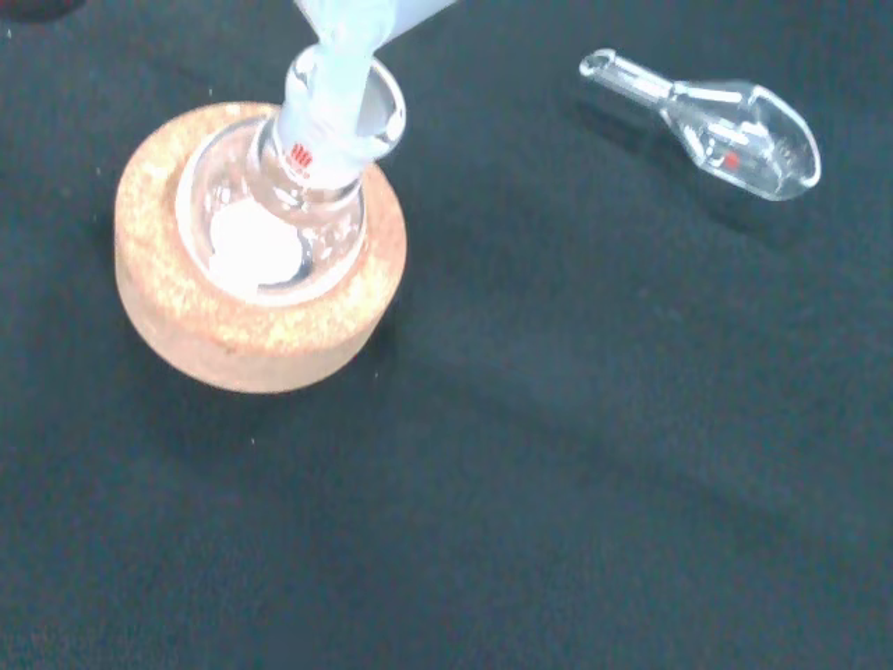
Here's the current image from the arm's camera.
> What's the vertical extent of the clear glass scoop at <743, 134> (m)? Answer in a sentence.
It stands 0.021 m high.
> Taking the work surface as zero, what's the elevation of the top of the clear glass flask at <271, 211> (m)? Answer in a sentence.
It reaches 0.094 m.
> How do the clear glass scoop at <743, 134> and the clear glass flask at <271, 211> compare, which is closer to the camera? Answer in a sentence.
The nearer one is the clear glass flask.
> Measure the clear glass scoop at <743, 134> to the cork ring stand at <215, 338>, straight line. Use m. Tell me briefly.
Estimated: 0.234 m.
